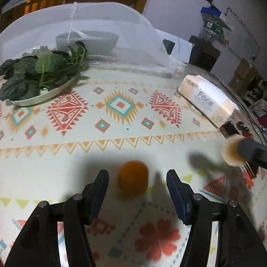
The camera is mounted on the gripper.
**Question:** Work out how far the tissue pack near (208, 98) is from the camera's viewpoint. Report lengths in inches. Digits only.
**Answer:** 9.2

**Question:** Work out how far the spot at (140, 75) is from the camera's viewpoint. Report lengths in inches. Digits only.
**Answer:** 12.0

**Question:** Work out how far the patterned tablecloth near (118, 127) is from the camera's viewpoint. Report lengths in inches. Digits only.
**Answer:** 7.1

